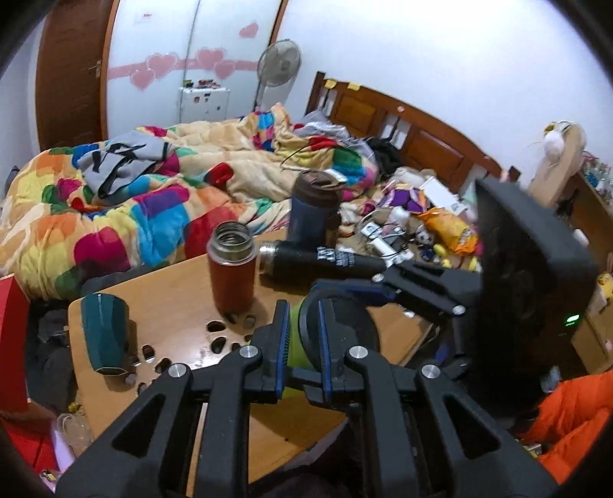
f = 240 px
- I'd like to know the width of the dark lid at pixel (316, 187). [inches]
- 2.9 in.
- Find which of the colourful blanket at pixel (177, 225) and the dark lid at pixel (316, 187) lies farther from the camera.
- The colourful blanket.
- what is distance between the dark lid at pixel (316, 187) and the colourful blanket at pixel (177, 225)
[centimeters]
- 36.3 cm.
